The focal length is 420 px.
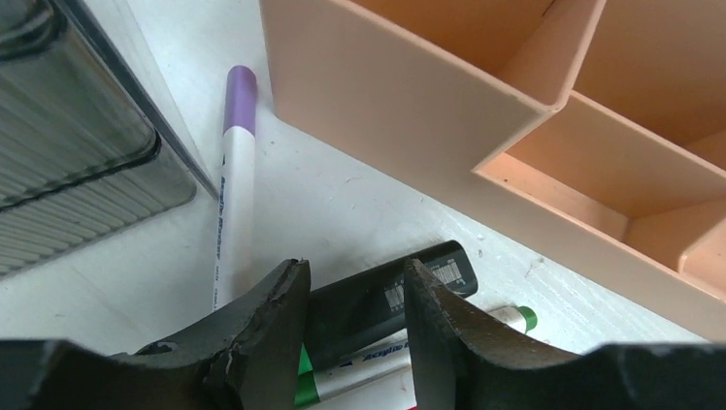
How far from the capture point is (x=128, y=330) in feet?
0.501

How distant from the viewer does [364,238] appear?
6.83 inches

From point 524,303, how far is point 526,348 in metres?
0.115

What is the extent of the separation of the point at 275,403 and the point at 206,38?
0.512 ft

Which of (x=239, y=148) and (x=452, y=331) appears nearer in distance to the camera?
(x=452, y=331)

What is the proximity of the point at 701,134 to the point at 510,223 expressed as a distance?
79mm

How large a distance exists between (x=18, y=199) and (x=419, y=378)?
4.37 inches

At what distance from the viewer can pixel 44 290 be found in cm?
15.2

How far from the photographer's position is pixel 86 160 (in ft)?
0.330

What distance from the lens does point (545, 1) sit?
14.0 centimetres

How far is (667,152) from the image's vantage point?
13.7 centimetres

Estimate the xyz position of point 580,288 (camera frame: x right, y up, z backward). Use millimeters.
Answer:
(95, -36, -183)

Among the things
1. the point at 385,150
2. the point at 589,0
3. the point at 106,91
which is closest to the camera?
the point at 106,91

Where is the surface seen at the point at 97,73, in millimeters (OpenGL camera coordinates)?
(-48, 24, -75)

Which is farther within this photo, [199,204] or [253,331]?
[199,204]

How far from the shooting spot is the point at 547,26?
0.138 meters

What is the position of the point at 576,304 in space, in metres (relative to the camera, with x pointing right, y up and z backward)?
(0.092, -0.043, -0.180)

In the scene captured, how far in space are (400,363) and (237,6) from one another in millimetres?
167

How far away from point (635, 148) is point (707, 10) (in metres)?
0.042

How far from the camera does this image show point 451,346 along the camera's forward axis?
2.93 inches

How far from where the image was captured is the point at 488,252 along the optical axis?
18.0cm

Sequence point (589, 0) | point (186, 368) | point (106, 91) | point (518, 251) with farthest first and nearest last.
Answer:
1. point (518, 251)
2. point (589, 0)
3. point (106, 91)
4. point (186, 368)

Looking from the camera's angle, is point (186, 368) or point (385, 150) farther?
point (385, 150)
